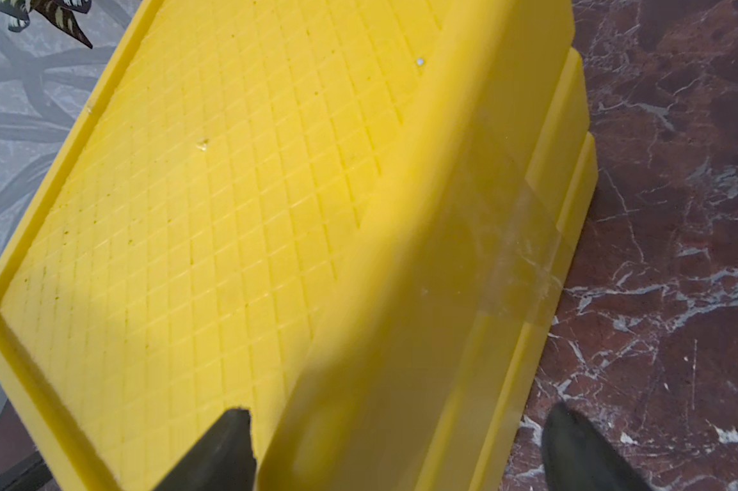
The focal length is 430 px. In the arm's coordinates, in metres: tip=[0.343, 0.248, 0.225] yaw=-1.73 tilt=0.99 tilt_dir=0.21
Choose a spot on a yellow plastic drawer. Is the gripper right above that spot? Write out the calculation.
Yellow plastic drawer: pixel (294, 240)
Where the gripper would land: (562, 408)
Error right in the image ≈ -0.031 m
Error up in the image ≈ 0.043 m
Image right, in the arm's axes = (cos(yaw), sin(yaw)) = (cos(-1.73), sin(-1.73)) = (-0.159, -0.987)
Image up, in the arm's axes = (-sin(yaw), cos(yaw)) = (0.987, -0.159)
Move = error right · image right + error up · image up = -0.031 · (-0.159, -0.987) + 0.043 · (0.987, -0.159) = (0.047, 0.024) m
Goal = tip + move = (0.343, 0.248) + (0.047, 0.024) = (0.390, 0.272) m
Distance to move = √(0.047² + 0.024²) = 0.053 m
Lined up (within 0.02 m)? 0.053 ≥ 0.02, so no
